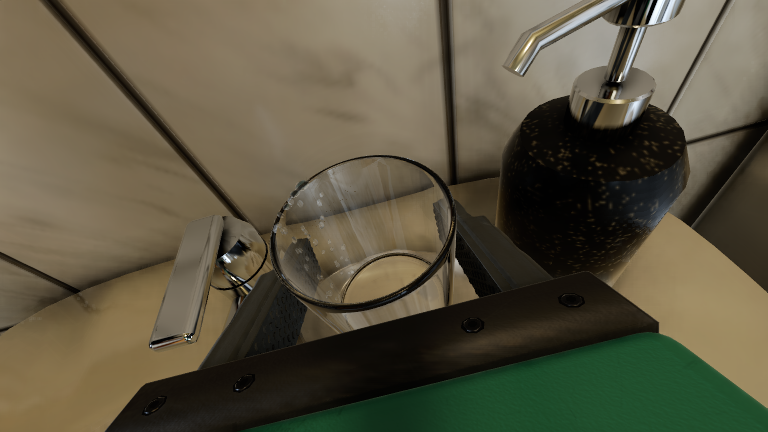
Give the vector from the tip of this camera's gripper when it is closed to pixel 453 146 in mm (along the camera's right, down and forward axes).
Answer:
(65, -73, 85)

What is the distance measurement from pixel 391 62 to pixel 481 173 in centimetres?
14.0

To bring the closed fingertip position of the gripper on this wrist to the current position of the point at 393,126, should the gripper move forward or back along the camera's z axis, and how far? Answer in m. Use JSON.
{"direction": "forward", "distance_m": 0.059}

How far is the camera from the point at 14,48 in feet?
0.552

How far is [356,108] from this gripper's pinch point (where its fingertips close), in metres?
0.102

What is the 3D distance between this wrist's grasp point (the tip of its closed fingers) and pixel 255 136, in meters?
0.123

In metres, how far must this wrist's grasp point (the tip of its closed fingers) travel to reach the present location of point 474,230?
0.070

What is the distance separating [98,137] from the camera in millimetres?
211

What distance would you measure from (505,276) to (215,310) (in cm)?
25.0

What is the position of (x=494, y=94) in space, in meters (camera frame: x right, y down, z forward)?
(0.084, -0.092, 0.239)

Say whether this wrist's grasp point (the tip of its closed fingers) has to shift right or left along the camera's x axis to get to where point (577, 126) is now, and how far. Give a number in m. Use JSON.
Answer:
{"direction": "right", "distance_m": 0.087}

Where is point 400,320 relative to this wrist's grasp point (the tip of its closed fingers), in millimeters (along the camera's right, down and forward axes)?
(9, 11, -112)

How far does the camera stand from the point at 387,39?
0.647ft

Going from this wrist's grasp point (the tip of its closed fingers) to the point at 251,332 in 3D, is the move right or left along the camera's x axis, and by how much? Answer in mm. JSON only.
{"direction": "left", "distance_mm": 40}

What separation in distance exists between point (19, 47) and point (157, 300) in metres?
0.201

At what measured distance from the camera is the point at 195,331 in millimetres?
143

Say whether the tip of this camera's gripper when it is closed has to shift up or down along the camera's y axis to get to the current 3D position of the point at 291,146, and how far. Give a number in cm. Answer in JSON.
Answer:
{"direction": "up", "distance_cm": 6.6}

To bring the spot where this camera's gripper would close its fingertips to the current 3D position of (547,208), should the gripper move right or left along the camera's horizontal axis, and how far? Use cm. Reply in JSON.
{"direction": "right", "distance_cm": 7.8}

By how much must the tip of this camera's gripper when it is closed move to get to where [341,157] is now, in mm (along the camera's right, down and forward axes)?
(-30, -61, 72)

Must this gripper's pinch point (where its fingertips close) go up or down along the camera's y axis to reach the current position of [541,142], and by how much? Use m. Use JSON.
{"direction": "up", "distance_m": 0.047}
